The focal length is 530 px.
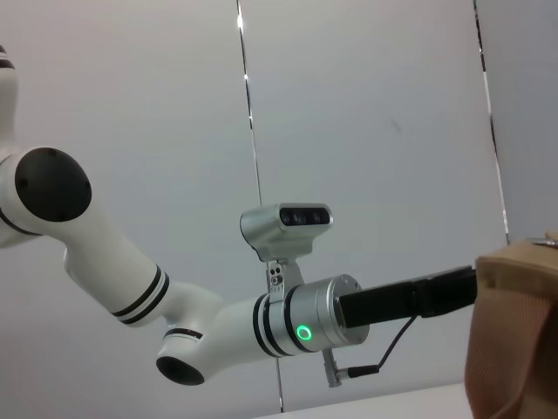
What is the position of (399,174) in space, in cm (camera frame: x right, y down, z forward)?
(19.6, -6.2, 90.3)

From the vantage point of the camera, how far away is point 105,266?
0.479 metres

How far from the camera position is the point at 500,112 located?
89.4cm

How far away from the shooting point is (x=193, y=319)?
20.58 inches

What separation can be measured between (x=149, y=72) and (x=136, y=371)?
47.8 cm

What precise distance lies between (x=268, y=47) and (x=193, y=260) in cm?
37.5

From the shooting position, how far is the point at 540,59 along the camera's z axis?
0.784m

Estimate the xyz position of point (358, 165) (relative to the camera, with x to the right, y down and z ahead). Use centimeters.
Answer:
(12.5, -7.7, 89.6)

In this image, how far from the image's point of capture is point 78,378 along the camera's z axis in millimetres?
825

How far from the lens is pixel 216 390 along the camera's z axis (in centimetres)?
84.8

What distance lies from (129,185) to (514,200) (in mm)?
633

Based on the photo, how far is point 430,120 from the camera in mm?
912

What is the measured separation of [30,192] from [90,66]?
0.484 m

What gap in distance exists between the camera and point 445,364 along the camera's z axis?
0.902m

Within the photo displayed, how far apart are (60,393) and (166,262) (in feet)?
0.831

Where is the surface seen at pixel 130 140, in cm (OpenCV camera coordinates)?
(-25.0, -11.4, 85.6)

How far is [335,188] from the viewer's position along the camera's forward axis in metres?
0.890

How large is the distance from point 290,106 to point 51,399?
1.955ft
